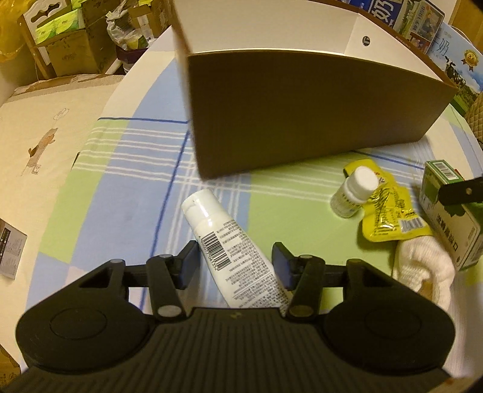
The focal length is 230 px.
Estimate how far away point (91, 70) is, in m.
0.766
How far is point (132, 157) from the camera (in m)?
0.210
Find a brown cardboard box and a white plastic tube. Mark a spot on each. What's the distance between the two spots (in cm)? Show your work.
Brown cardboard box: pixel (86, 51), depth ≈ 67.3 cm
White plastic tube: pixel (247, 281), depth ≈ 12.6 cm
Gap across the image ≈ 93.5 cm
Depth gap = 67.3 − 12.6 = 54.7 cm
Distance = √(gap across the image² + depth gap²) = √(93.5² + 54.7²) = 108.3 cm
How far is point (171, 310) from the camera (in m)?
0.061
